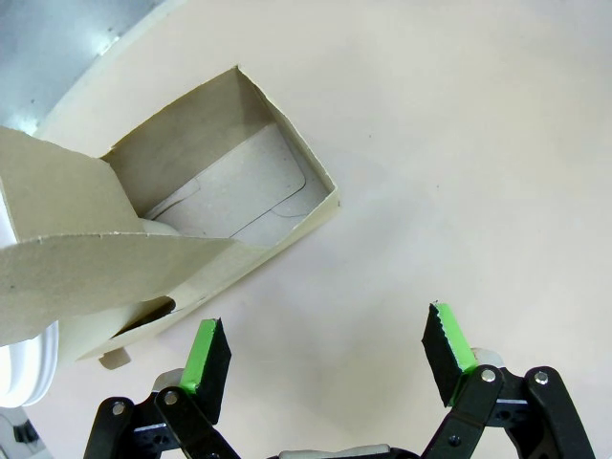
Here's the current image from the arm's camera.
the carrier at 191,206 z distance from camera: 0.254 meters
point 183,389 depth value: 0.094 meters
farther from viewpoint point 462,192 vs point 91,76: point 91,76
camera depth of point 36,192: 0.093 meters
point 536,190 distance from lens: 0.218 meters
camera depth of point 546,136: 0.219 meters
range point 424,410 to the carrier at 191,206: 0.232 meters
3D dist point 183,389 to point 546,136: 0.286 meters
